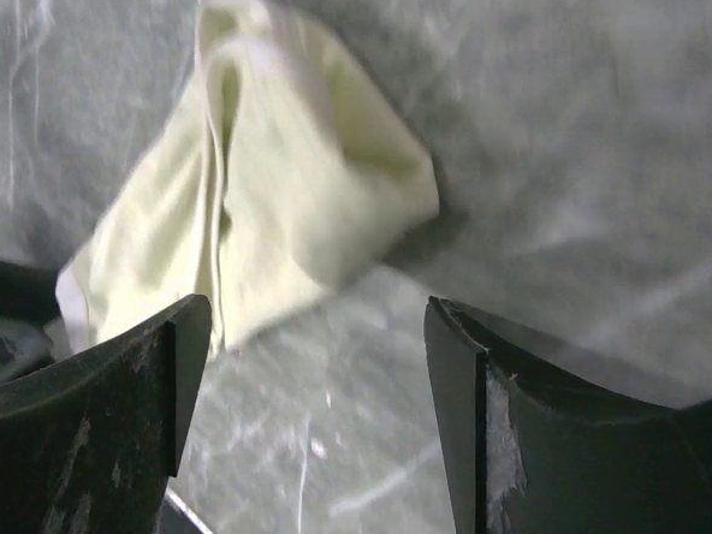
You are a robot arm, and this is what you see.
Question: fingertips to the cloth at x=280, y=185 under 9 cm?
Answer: Yes.

